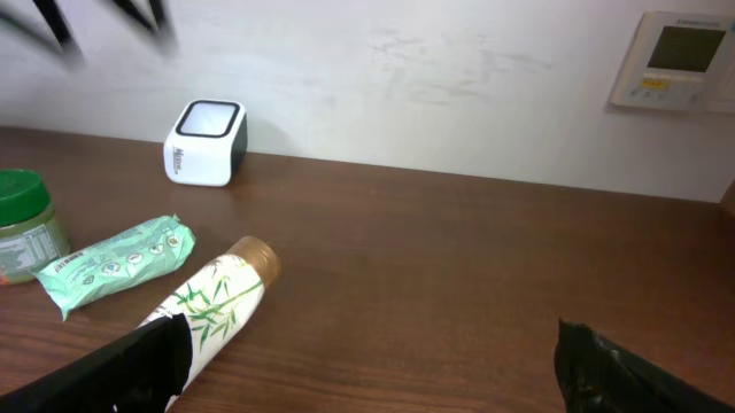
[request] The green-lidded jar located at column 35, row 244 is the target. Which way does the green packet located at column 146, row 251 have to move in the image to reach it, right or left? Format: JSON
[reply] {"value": "left"}
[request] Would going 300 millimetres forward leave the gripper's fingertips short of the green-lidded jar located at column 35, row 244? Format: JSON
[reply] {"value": false}
